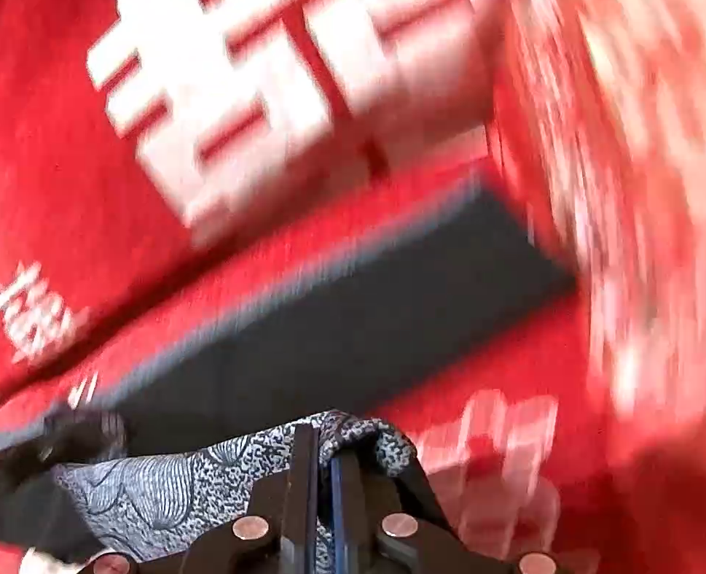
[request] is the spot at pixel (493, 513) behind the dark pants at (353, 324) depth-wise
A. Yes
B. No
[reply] B
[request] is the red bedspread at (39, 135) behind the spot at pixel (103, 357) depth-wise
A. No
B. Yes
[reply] A
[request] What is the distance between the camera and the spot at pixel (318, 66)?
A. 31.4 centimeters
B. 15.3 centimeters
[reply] A
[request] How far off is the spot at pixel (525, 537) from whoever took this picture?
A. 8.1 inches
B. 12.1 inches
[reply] A
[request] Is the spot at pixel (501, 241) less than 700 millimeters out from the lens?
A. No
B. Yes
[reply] B
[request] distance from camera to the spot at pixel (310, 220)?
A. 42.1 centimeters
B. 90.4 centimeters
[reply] A
